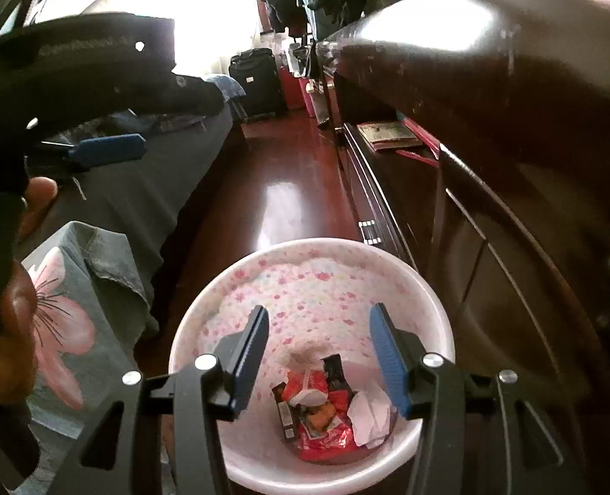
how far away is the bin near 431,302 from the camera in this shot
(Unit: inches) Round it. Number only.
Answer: 7
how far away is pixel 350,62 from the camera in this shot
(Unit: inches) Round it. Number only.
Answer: 13
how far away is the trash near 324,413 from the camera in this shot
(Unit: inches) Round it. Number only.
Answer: 12
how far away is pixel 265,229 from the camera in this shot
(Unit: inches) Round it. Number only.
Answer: 42
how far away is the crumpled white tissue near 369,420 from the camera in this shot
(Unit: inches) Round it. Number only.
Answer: 11
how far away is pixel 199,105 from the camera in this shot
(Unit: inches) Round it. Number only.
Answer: 4
